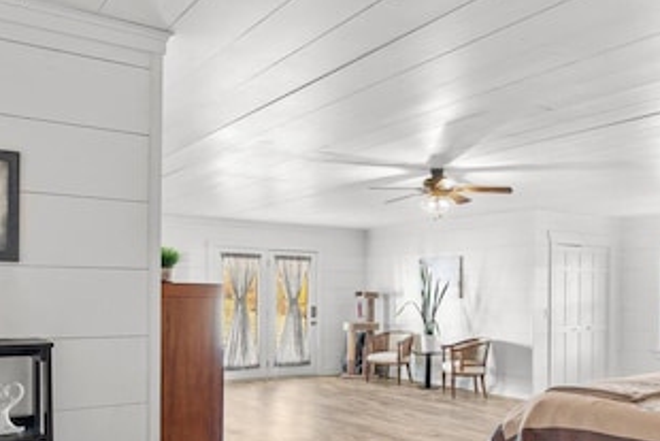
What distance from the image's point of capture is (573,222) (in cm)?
852

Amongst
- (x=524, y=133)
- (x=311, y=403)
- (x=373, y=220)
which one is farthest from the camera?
(x=373, y=220)

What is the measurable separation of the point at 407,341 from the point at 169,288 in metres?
6.35

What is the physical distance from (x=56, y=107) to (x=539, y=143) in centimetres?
326

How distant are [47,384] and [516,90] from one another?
8.75 feet

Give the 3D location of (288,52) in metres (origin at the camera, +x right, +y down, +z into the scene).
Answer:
(-0.18, -0.74, 3.14)

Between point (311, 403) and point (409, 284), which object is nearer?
point (311, 403)

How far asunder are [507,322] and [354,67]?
5908mm

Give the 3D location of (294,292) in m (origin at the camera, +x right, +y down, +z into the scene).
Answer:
(-0.53, 1.16, 10.34)

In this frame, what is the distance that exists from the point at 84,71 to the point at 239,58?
0.72 m

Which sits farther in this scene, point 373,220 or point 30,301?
point 373,220

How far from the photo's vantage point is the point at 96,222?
9.15 feet

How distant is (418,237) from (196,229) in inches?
127

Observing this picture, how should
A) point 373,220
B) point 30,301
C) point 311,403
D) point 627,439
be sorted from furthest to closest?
point 373,220, point 311,403, point 627,439, point 30,301

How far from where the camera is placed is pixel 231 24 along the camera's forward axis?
113 inches

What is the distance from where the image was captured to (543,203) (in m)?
7.68

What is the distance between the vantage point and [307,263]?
414 inches

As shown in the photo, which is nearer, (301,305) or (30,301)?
(30,301)

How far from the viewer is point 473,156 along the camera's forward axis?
17.2ft

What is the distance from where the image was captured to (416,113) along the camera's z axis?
4.06m

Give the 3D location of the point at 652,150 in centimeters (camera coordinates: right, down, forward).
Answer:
(236, -50, 482)

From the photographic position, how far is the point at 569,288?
27.4 feet

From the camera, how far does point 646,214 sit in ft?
27.9
